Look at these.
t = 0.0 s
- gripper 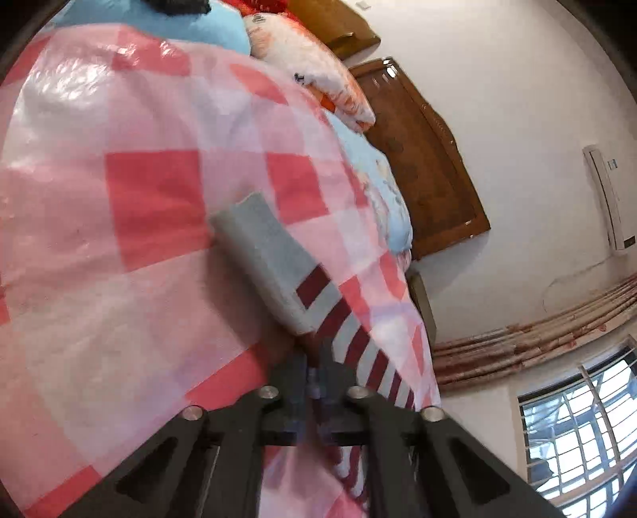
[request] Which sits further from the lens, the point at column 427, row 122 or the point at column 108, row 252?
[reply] The point at column 427, row 122.
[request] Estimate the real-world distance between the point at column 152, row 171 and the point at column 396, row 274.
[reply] 26.9 centimetres.
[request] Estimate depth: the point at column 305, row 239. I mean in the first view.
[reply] 15.0 centimetres.
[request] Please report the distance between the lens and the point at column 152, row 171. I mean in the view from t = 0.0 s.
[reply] 7.5 centimetres.
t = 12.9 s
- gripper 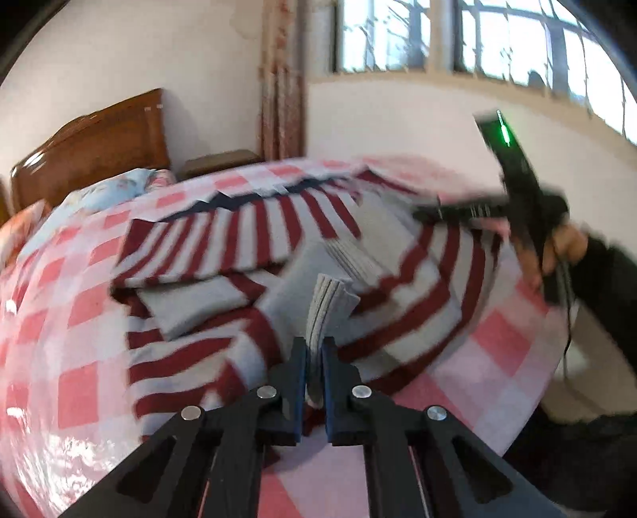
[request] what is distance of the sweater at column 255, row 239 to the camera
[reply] 21.0 centimetres.
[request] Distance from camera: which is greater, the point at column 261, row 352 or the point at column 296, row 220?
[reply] The point at column 296, row 220.
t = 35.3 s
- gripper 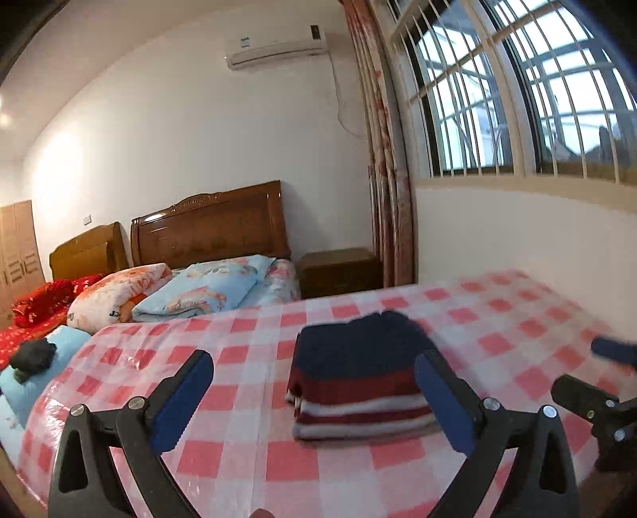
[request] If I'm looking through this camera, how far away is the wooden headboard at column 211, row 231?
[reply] 170.5 centimetres.
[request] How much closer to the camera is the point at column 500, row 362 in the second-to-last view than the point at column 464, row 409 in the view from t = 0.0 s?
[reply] 89.3 centimetres.
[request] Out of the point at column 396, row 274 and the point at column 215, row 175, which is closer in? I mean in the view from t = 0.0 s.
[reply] The point at column 215, row 175.
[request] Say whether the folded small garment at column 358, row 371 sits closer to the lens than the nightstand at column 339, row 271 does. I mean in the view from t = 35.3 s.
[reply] Yes.
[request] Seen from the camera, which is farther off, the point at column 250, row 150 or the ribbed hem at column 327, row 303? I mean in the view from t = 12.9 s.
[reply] The point at column 250, row 150.
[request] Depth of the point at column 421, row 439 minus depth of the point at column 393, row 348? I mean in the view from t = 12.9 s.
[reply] -8.0 centimetres.
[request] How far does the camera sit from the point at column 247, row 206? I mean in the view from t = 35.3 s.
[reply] 168.3 centimetres.
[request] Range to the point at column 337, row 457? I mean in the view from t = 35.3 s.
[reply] 19.5 centimetres.
